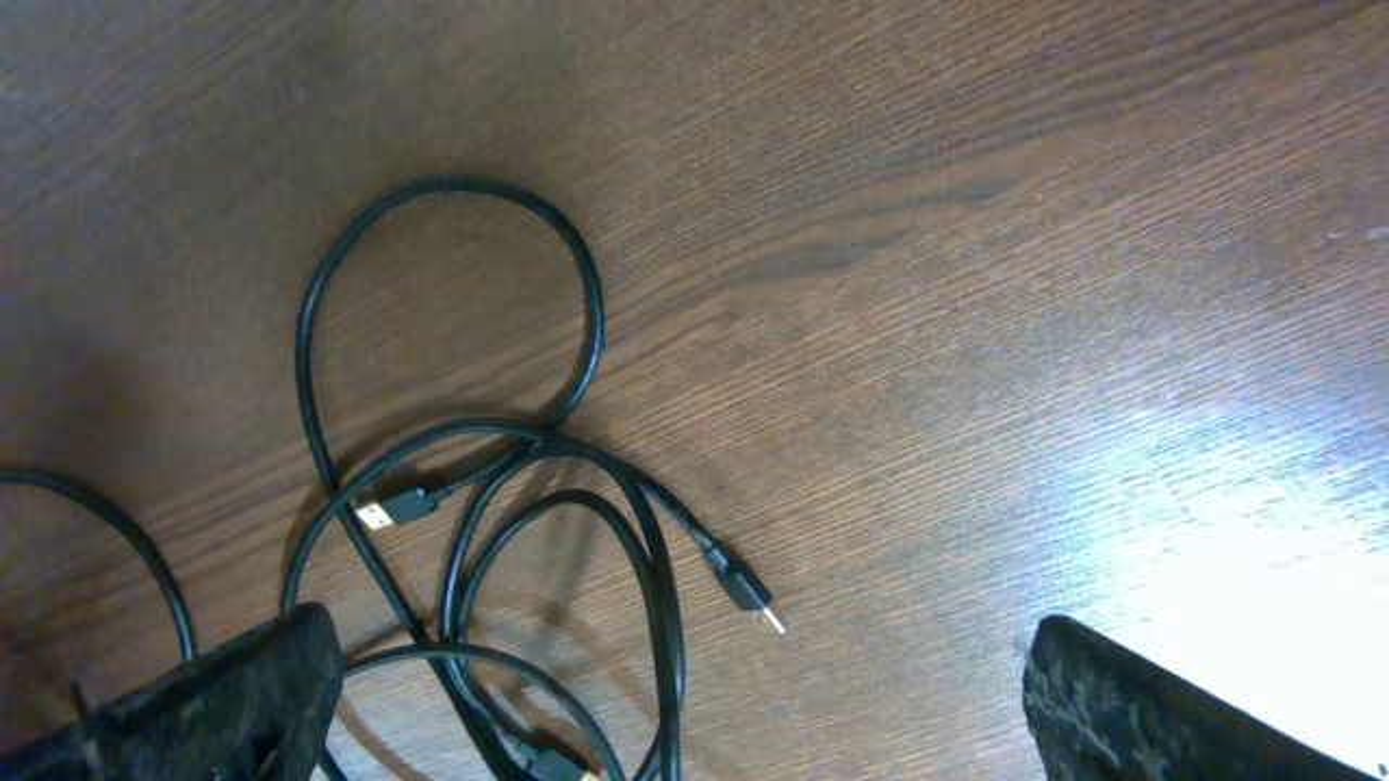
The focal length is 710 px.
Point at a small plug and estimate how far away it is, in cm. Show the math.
Pixel: (741, 582)
Edge pixels: (713, 549), (779, 632)
Size in pixels = sqrt((779 - 713)^2 + (632 - 549)^2) = 106 px
Actual size: about 4.1 cm
Depth = focal length * actual size / size in pixels = 710 * 4.1 / 106 = 27.5 cm
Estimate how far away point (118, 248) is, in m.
0.296
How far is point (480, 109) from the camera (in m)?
0.261
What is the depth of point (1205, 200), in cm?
22.3
